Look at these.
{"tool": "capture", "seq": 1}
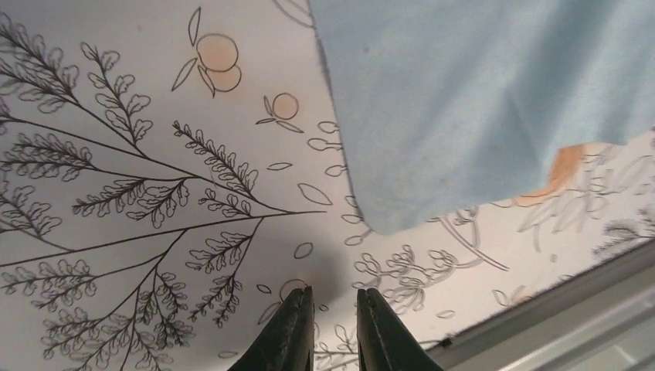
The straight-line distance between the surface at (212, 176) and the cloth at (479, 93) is 8.3 cm.
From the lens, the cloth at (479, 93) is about 10.3 cm away.
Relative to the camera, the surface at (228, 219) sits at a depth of 9.1 cm.
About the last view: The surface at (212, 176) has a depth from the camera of 8.7 cm.
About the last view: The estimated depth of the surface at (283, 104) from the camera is 8.7 cm.
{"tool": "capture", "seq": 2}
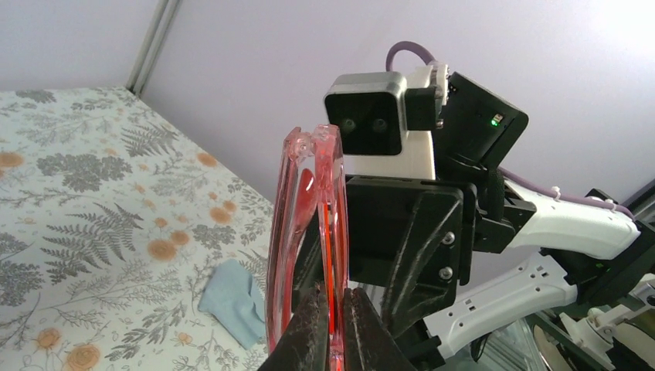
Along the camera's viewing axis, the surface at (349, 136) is 19.2 cm out.
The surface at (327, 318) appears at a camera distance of 7.4 cm.
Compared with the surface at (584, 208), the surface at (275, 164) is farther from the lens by 43.4 cm.
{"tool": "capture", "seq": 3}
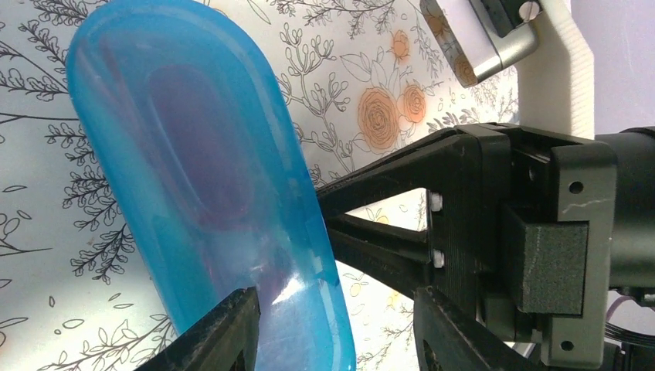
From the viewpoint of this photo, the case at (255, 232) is 12.1 cm away.
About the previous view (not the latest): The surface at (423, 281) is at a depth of 18.4 cm.
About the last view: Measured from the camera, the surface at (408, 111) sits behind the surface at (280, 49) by 6.8 cm.
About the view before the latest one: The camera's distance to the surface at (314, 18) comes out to 67.4 cm.
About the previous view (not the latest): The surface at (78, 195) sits 48.3 cm from the camera.
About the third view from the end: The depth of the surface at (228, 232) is 9.2 cm.
